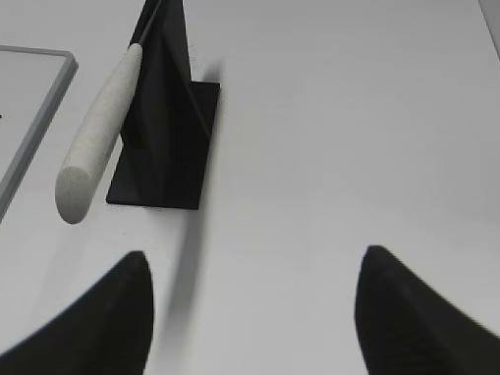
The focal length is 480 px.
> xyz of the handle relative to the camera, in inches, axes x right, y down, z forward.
(-3.6, -0.8, 10.1)
